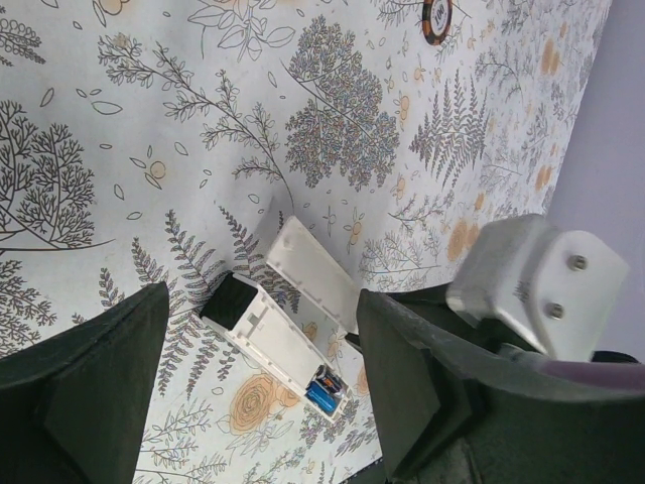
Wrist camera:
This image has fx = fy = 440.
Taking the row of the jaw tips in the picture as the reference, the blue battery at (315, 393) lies below it.
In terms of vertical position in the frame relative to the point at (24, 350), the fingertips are further up.
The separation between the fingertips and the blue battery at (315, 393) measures 15.1 centimeters.
